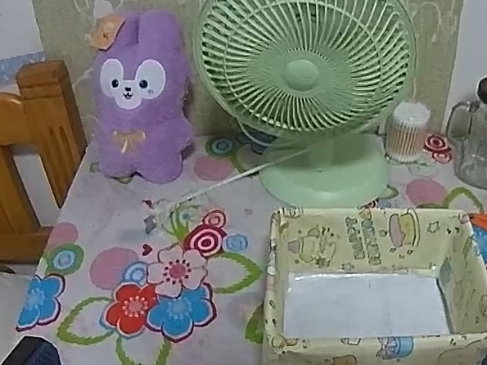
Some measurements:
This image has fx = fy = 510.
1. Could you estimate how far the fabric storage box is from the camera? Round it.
20 in.
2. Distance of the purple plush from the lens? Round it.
24 in.
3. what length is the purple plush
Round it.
9 in.
